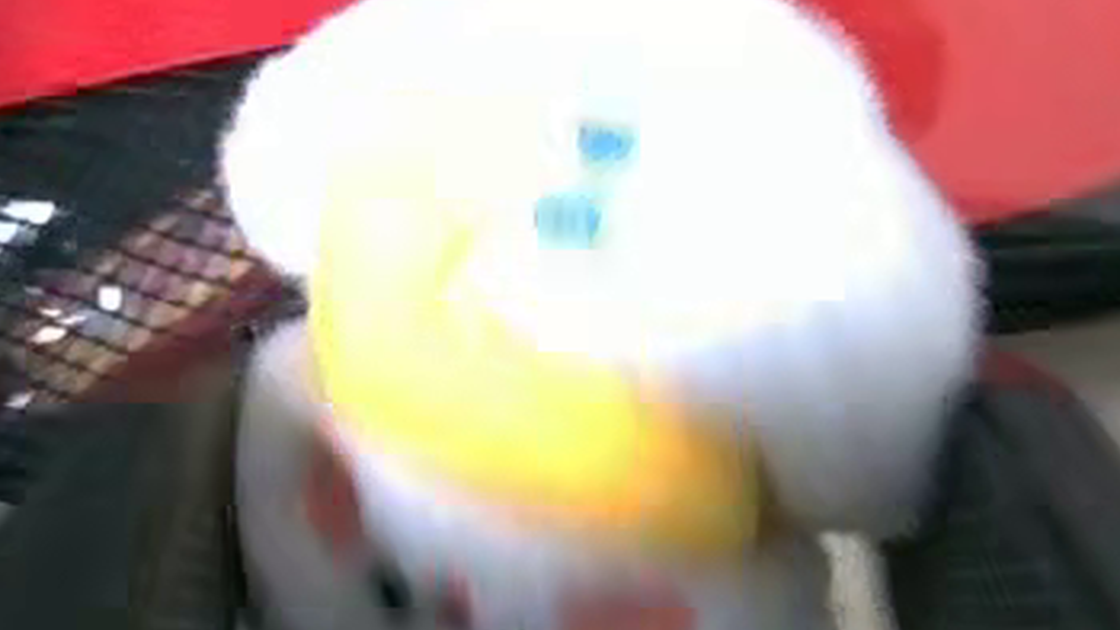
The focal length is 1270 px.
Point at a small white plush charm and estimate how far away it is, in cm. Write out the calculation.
Position in the image: (638, 337)
Edge pixels: (247, 404), (966, 377)
Apparent size = sqrt((966 - 247)^2 + (404 - 377)^2) = 720 px
Real size: about 4.8 cm
Distance = focal length * real size / apparent size = 1270 * 4.8 / 720 = 8.5 cm
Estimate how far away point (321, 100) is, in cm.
9.8
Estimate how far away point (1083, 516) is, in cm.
7.2
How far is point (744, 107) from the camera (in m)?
0.083
